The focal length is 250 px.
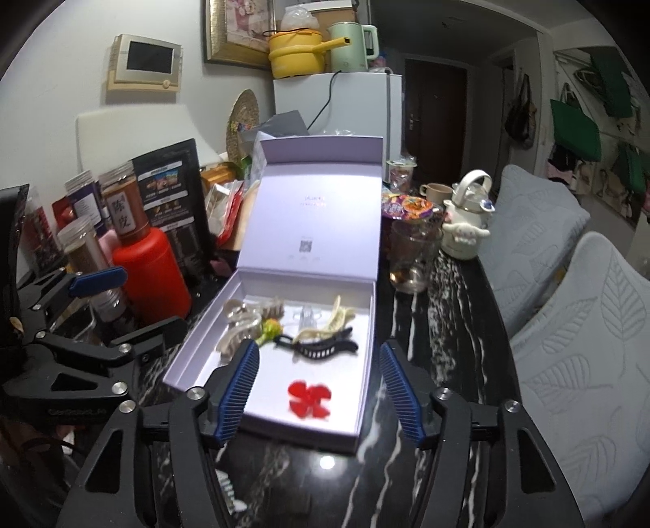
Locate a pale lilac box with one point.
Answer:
(368, 366)

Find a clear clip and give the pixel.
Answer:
(307, 319)

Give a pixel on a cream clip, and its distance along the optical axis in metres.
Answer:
(329,325), 0.338 metres

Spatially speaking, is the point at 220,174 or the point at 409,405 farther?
the point at 220,174

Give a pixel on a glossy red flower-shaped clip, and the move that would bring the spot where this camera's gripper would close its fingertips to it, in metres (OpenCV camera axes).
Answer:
(310, 400), offset (-0.012, 0.096, 0.117)

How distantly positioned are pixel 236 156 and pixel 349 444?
2.248ft

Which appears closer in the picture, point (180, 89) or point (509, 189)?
point (180, 89)

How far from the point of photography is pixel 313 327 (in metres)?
0.36

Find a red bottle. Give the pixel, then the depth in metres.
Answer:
(152, 272), 0.306 metres

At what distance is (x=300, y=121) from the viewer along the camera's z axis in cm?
49.6

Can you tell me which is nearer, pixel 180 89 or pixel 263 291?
pixel 263 291

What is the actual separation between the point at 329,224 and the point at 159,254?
26.5cm

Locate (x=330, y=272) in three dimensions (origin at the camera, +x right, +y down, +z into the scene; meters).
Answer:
(0.015, -0.007, 0.366)

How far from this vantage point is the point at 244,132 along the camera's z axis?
55.4 centimetres

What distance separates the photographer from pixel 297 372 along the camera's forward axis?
0.30 m

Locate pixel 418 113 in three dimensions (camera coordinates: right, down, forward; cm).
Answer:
(139.8, -232.0, 280.4)

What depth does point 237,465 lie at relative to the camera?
0.20 meters

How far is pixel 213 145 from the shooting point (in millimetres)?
655

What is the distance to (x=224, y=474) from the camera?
0.19 meters

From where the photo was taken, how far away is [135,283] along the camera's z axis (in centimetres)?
29.7

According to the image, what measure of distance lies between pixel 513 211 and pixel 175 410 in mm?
884

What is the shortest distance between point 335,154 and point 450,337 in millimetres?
364
